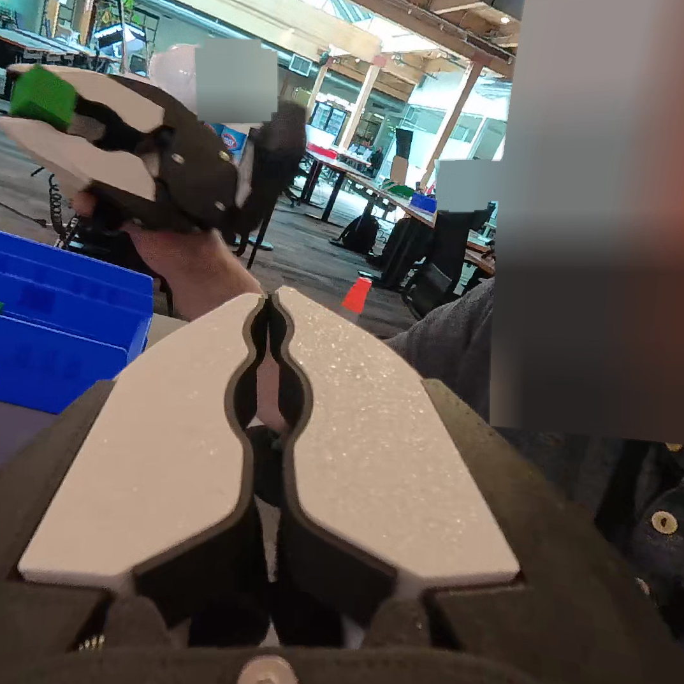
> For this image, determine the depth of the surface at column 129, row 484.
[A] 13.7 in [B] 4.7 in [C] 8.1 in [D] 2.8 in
[D]
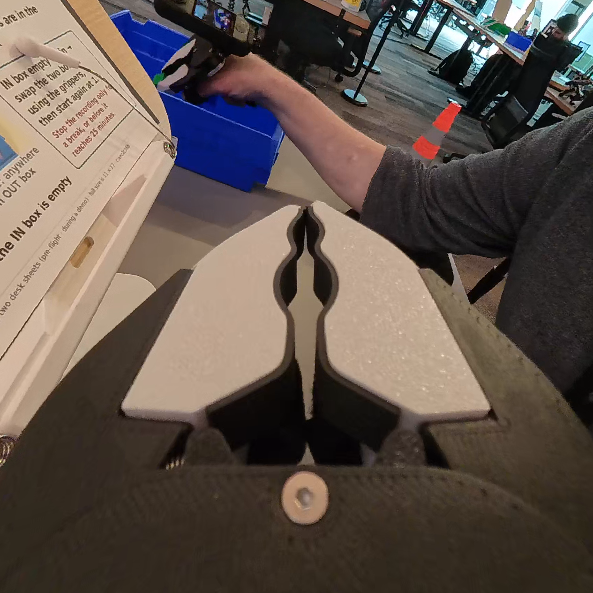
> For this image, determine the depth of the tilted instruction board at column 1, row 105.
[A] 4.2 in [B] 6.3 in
[B]
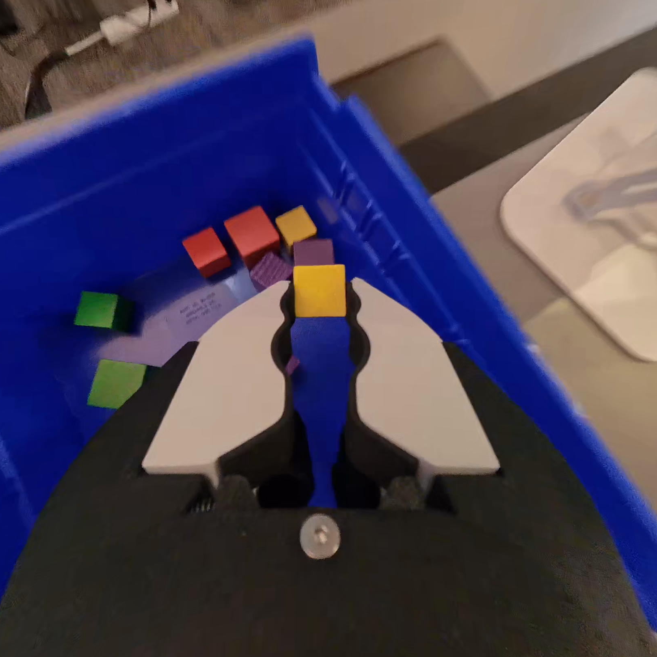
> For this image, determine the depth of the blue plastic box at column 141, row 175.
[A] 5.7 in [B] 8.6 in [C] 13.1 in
[A]
